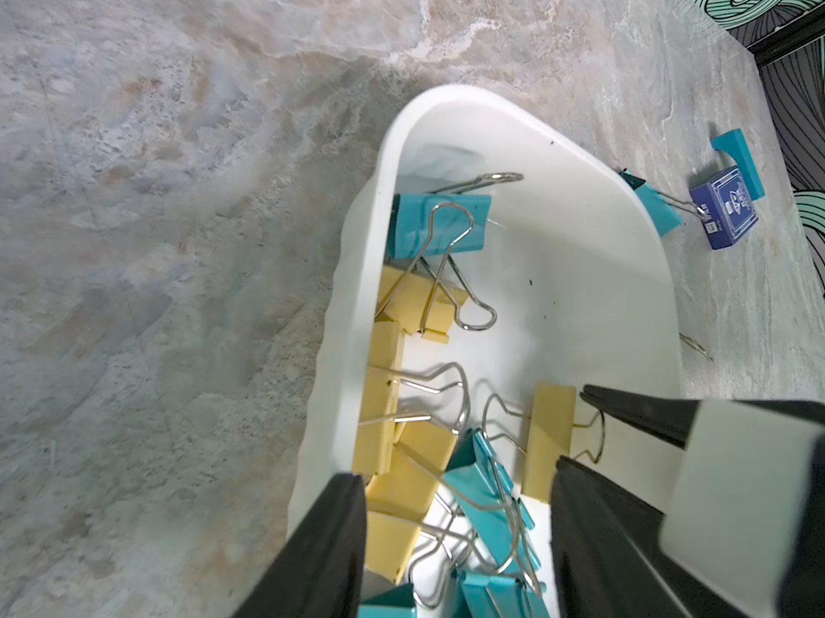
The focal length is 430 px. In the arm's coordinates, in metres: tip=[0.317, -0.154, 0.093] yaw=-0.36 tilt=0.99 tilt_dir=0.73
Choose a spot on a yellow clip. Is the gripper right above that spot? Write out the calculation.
Yellow clip: pixel (402, 490)
Going straight down, the gripper lands at: (327, 469)
Offset right in the image ≈ 0.025 m
Offset up in the image ≈ -0.007 m
Image right, in the arm's axes = (cos(yaw), sin(yaw)) = (cos(-0.36), sin(-0.36)) = (0.936, -0.352)
Image up, in the arm's axes = (-sin(yaw), cos(yaw)) = (0.352, 0.936)
Move = offset right · image right + offset up · image up = 0.025 · (0.936, -0.352) + (-0.007) · (0.352, 0.936) = (0.021, -0.015) m
New position = tip + move = (0.317, -0.154) + (0.021, -0.015) = (0.338, -0.169) m
Distance to move = √(0.021² + (-0.015)²) = 0.026 m
Lined up (within 0.02 m)? 0.026 ≥ 0.02, so no
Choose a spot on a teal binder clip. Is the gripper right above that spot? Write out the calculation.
Teal binder clip: pixel (474, 476)
Going straight down, the gripper lands at: (327, 469)
Offset right in the image ≈ 0.061 m
Offset up in the image ≈ -0.005 m
Image right, in the arm's axes = (cos(yaw), sin(yaw)) = (cos(-0.36), sin(-0.36)) = (0.936, -0.352)
Image up, in the arm's axes = (-sin(yaw), cos(yaw)) = (0.352, 0.936)
Move = offset right · image right + offset up · image up = 0.061 · (0.936, -0.352) + (-0.005) · (0.352, 0.936) = (0.055, -0.026) m
New position = tip + move = (0.317, -0.154) + (0.055, -0.026) = (0.372, -0.180) m
Distance to move = √(0.055² + (-0.026)²) = 0.061 m
Lined up (within 0.02 m)? 0.061 ≥ 0.02, so no
